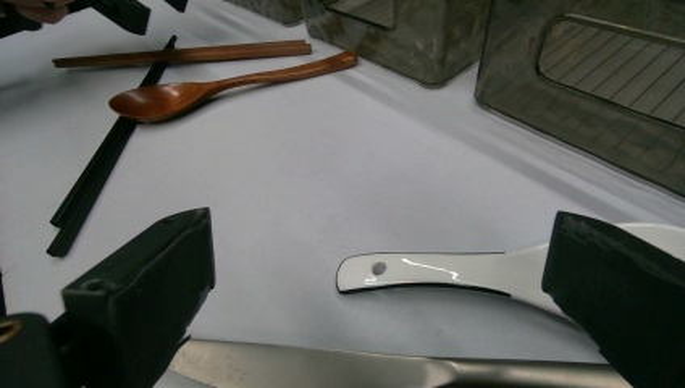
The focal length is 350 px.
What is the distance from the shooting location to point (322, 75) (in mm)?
265

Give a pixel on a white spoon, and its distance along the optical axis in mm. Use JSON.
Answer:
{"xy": [437, 272], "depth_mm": 138}

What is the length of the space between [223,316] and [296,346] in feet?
0.126

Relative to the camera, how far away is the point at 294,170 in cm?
20.2

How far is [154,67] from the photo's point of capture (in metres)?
0.316

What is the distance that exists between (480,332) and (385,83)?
0.174 m

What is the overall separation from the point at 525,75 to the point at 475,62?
0.243 ft

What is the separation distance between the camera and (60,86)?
1.088 ft

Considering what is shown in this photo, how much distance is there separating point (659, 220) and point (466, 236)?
7.9 cm

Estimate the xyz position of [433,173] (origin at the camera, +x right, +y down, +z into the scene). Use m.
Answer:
(0.048, -0.011, 0.184)

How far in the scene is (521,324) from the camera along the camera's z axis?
13.0 centimetres

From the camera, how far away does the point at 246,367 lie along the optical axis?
5.07 inches

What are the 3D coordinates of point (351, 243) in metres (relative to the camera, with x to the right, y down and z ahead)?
(0.004, 0.023, 0.164)

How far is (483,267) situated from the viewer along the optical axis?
13.7cm

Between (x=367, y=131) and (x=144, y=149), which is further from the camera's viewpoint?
(x=144, y=149)

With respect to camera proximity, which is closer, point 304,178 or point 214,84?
point 304,178

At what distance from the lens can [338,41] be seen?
279mm

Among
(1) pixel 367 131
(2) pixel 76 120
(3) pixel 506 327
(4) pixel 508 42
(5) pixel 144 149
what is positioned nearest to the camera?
(3) pixel 506 327
